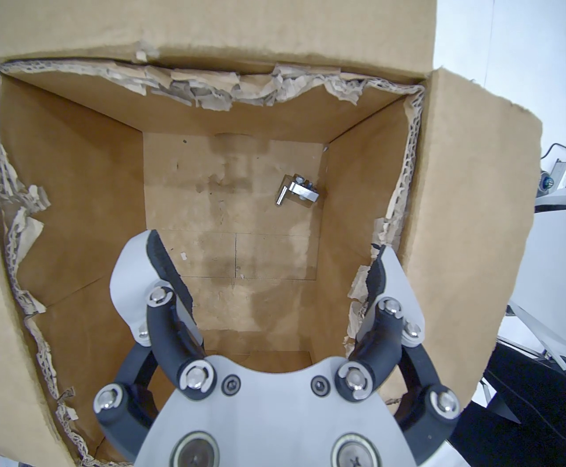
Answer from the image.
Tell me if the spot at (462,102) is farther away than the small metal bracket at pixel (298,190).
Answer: no
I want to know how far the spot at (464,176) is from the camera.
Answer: About 11 centimetres.
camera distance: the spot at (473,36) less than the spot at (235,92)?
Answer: no
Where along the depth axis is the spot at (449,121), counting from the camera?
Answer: 10 centimetres.
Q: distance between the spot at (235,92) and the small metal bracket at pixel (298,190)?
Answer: Roughly 14 centimetres.
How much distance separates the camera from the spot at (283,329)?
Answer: 30 centimetres, roughly.
